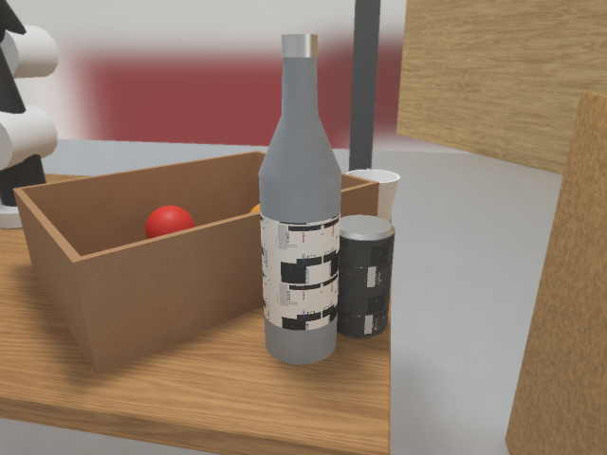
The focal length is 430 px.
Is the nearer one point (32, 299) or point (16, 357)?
point (16, 357)

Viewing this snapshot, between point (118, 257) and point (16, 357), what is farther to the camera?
point (16, 357)

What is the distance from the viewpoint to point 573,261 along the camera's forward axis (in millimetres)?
849

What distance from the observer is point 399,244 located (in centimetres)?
245.4

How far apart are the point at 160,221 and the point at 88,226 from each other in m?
0.120

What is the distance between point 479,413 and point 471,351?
1.003 ft

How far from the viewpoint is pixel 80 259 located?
1.244 feet

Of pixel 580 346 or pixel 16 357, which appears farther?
pixel 580 346

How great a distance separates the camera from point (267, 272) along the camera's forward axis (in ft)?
1.350

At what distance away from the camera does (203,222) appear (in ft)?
2.570

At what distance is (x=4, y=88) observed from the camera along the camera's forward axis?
73.2 cm

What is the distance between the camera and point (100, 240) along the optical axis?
0.673m

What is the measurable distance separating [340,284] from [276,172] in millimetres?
148

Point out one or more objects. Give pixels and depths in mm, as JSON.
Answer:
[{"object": "can", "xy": [364, 276], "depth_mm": 438}, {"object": "bottle", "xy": [300, 218], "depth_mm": 375}]

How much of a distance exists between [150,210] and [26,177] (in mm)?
260

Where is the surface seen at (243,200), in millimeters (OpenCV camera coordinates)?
(-115, -51, 827)

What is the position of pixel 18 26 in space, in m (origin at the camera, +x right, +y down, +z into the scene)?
(-0.539, -0.381, 0.822)

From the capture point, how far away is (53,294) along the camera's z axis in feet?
1.708
